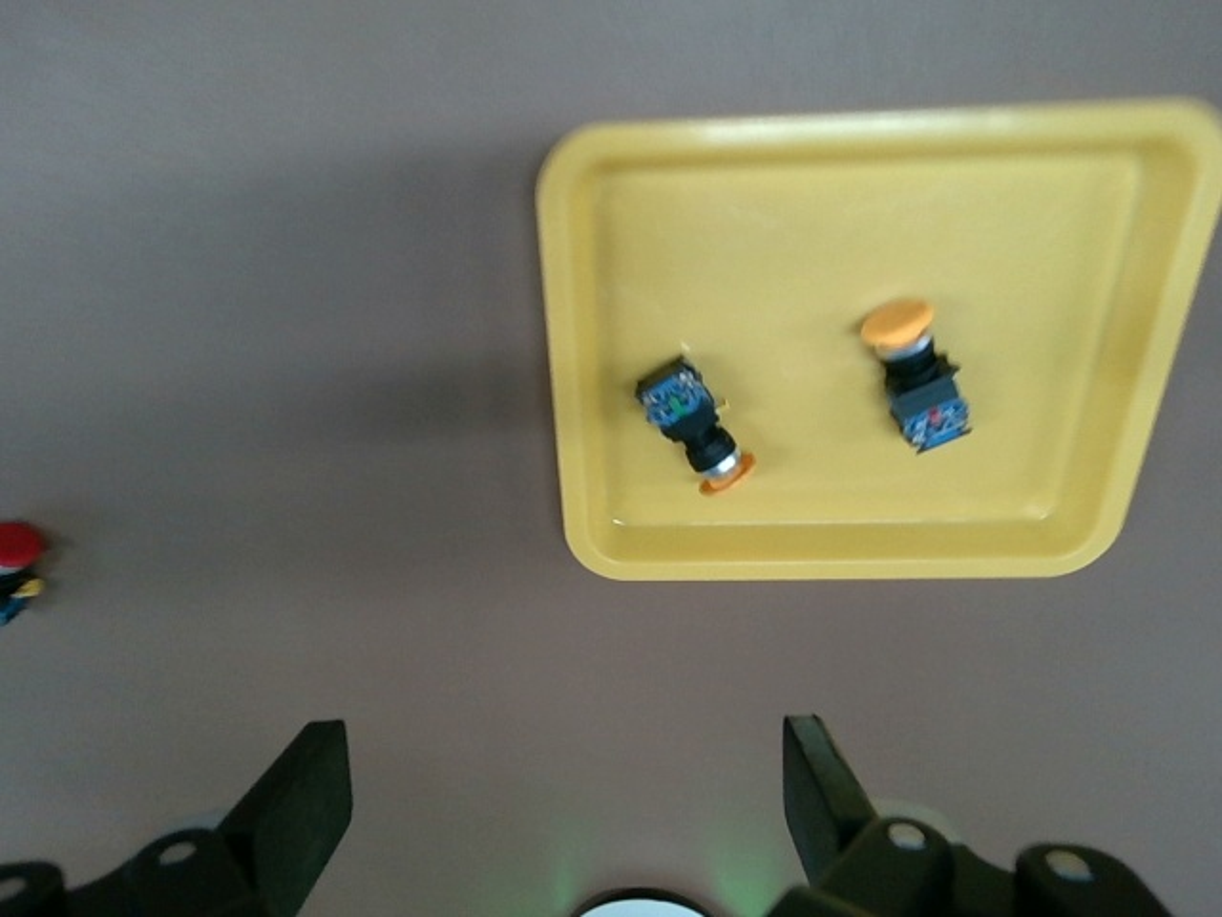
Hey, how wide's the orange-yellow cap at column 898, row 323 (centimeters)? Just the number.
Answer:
3.6
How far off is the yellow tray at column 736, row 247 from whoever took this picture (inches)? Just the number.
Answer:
15.7
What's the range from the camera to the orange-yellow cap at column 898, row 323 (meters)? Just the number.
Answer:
0.386
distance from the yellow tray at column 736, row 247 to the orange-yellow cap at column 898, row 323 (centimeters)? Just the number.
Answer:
9.5
